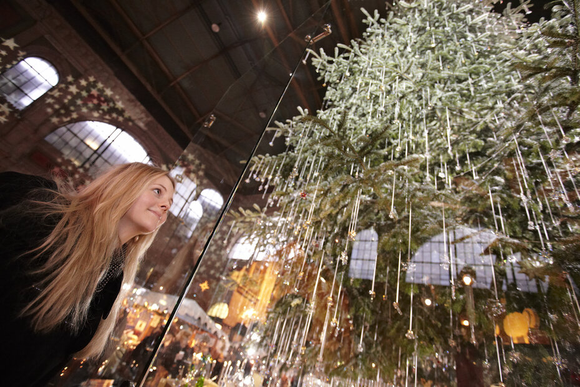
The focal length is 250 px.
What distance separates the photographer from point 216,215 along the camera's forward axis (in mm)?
793

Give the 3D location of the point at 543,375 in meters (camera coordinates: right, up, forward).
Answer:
(1.70, -1.22, 1.69)

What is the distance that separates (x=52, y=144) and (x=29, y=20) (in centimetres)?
206

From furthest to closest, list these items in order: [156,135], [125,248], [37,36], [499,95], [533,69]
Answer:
[156,135]
[37,36]
[499,95]
[533,69]
[125,248]

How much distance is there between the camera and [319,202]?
2539 mm

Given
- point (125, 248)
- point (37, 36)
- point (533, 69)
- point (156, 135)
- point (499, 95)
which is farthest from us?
point (156, 135)

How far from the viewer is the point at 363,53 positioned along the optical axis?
14.0 feet

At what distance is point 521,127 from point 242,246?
2.34m

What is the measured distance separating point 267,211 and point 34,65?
4.79 metres

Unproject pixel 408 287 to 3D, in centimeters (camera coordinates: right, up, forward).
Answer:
(110, -87, 232)

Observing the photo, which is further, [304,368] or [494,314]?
[304,368]

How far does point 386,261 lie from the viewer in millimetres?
2488

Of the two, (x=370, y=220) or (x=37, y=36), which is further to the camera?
(x=37, y=36)

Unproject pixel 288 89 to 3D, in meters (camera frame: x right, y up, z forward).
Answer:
(-0.01, 0.54, 1.30)

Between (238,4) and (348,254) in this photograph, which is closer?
(348,254)

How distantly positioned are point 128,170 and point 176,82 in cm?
619

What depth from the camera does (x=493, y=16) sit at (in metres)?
3.41

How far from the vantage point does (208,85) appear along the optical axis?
600cm

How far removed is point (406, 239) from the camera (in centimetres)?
232

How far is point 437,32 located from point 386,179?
1.94 m

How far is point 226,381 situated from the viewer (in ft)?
8.41

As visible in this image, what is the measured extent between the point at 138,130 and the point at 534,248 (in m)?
7.27

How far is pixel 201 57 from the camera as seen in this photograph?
575cm
